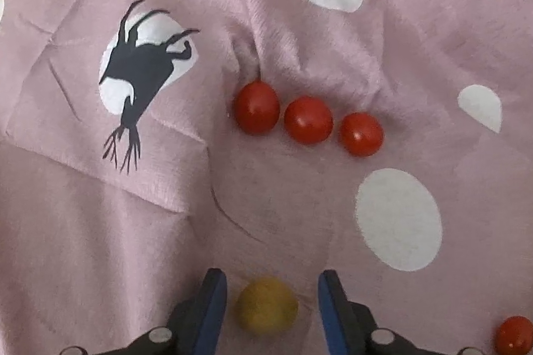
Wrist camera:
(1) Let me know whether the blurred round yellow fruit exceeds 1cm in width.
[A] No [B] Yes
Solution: B
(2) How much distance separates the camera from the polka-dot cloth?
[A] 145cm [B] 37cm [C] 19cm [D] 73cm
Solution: C
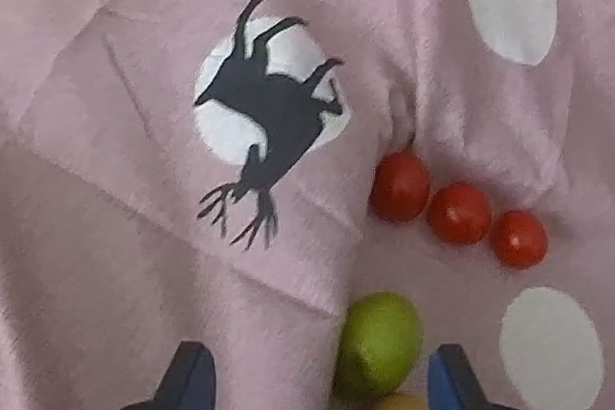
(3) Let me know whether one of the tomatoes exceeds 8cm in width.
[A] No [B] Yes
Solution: A
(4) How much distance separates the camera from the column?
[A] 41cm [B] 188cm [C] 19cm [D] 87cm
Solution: C
